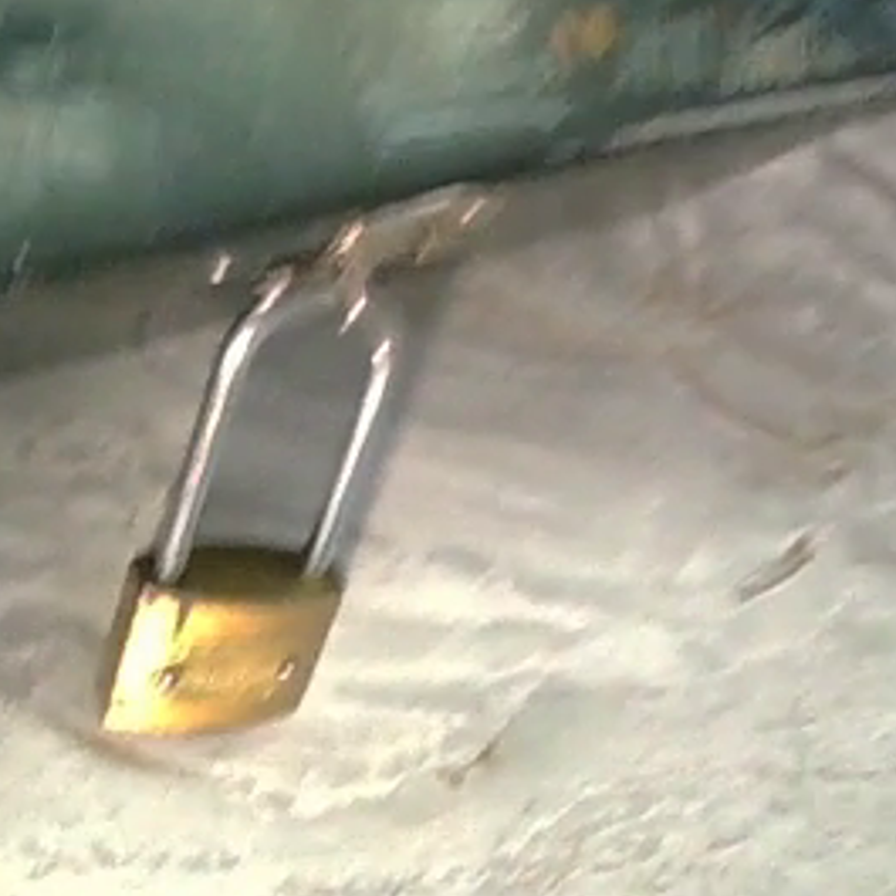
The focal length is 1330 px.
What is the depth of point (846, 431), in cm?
28.7
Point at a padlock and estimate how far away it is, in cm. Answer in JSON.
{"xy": [218, 633], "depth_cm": 17.9}
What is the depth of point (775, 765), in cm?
25.6
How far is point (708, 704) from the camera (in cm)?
25.0
